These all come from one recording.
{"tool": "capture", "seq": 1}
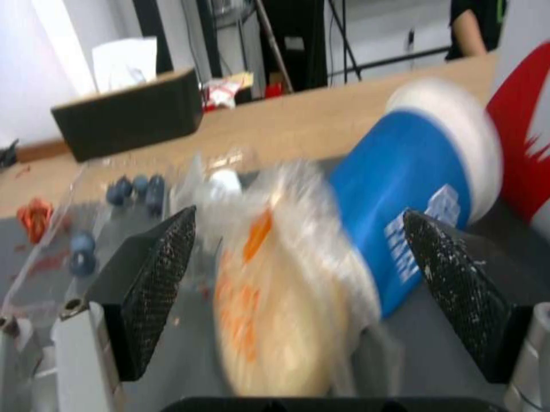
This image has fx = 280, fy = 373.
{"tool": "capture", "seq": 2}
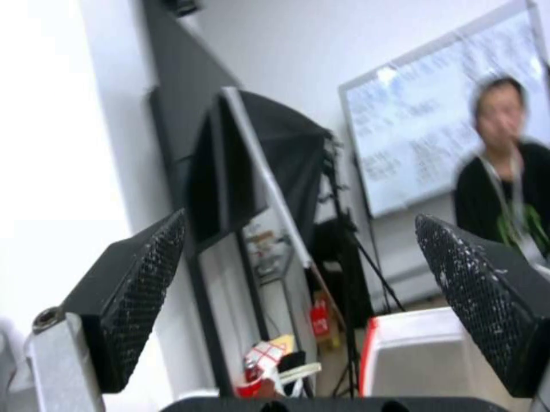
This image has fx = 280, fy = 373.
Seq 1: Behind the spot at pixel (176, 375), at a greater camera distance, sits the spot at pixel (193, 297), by 44mm.
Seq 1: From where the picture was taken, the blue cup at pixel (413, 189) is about 171mm away.
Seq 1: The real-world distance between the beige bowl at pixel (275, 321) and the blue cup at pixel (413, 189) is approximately 107mm.
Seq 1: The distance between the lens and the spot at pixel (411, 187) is 171mm.
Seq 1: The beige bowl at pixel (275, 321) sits 128mm from the camera.
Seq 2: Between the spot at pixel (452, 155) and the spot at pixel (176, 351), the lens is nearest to the spot at pixel (176, 351).
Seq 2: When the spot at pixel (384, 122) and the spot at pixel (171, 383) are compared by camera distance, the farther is the spot at pixel (384, 122).
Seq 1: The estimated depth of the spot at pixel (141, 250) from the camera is 92mm.
